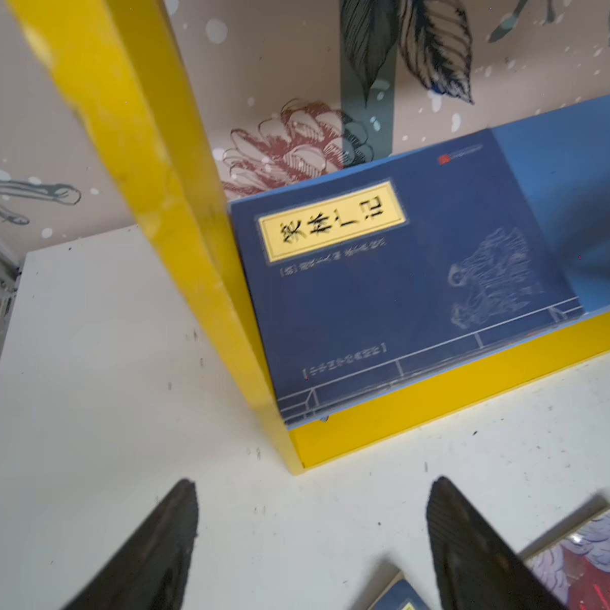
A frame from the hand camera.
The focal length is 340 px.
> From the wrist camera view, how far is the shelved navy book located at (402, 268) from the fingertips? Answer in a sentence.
The gap from the gripper tips to the shelved navy book located at (402, 268) is around 5.8in.
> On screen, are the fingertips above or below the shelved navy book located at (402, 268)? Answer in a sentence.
In the photo, the fingertips are below the shelved navy book located at (402, 268).
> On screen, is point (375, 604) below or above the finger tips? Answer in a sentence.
Point (375, 604) appears below the finger tips in the image.
